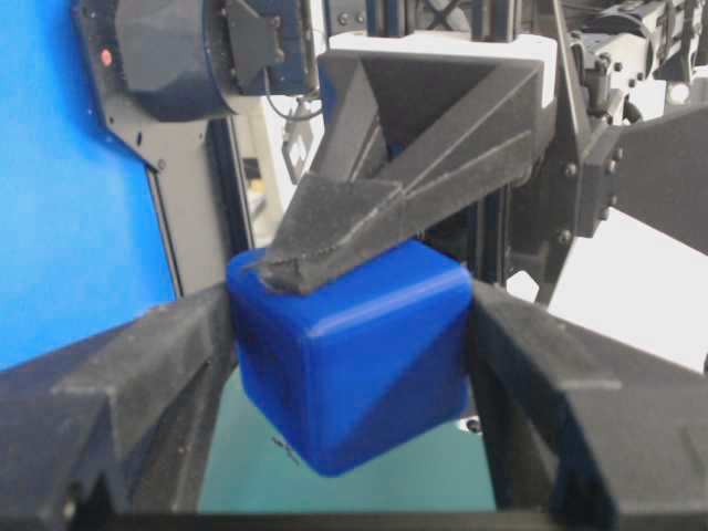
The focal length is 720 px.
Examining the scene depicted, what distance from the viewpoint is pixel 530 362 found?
100mm

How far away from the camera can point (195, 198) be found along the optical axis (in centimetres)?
68.0

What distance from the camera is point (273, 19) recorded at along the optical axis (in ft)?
1.72

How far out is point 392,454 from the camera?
0.68 metres

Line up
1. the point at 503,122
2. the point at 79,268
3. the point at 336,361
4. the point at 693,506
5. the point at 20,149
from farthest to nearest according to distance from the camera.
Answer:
the point at 79,268, the point at 20,149, the point at 503,122, the point at 336,361, the point at 693,506

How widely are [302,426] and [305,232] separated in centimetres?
3.7

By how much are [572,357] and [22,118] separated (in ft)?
1.49

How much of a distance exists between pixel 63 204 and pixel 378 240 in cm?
41.9

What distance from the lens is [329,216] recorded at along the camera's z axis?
144 mm

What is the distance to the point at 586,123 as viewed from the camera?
8.63 inches

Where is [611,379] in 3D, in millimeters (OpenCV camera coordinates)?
(33, 13, 91)

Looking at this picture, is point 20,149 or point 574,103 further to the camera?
point 20,149

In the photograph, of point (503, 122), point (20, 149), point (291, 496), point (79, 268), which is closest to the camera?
point (503, 122)

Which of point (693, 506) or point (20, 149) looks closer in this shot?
point (693, 506)

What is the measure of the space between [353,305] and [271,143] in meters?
0.85

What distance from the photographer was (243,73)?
0.55 m

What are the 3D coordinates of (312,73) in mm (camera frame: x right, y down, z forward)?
(-29, -154, 551)

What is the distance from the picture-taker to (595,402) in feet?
0.28

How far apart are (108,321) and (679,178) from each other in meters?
0.45

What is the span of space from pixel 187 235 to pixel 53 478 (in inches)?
23.85

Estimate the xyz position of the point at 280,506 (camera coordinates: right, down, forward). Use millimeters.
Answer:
(-61, 203, 630)

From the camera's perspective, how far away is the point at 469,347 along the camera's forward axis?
13.7cm

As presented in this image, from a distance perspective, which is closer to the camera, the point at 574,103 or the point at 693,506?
the point at 693,506
